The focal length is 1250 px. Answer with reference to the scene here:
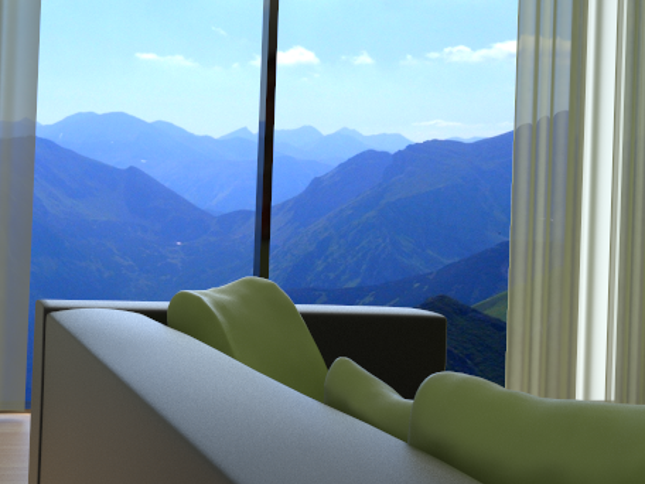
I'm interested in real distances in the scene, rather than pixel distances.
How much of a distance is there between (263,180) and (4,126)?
1.16m

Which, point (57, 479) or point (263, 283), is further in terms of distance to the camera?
point (263, 283)

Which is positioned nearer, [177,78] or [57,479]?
[57,479]

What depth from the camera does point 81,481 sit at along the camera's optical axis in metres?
2.17

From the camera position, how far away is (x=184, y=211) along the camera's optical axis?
11.6 m

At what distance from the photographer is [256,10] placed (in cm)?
1169

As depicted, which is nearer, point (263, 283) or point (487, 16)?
point (263, 283)

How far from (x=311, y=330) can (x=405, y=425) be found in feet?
4.97

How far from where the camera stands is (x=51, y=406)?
2681mm

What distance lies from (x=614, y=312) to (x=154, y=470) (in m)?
4.60

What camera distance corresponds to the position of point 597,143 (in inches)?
228

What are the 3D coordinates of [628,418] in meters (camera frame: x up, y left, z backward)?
(-0.15, -0.27, -1.13)

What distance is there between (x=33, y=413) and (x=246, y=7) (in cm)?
902

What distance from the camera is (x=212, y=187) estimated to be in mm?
11663

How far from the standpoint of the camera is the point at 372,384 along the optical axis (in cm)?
167

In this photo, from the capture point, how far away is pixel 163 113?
1153 cm

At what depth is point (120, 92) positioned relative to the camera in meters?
11.4

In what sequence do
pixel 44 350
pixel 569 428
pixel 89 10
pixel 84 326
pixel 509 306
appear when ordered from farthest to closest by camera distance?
1. pixel 89 10
2. pixel 509 306
3. pixel 44 350
4. pixel 84 326
5. pixel 569 428

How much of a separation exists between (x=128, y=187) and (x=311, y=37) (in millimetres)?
2229

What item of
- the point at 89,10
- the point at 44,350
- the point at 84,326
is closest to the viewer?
the point at 84,326

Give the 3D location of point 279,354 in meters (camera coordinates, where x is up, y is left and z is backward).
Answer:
(-0.25, 0.10, -2.83)

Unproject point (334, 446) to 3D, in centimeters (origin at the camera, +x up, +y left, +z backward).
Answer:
(-20, -1, -126)

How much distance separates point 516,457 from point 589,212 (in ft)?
15.3
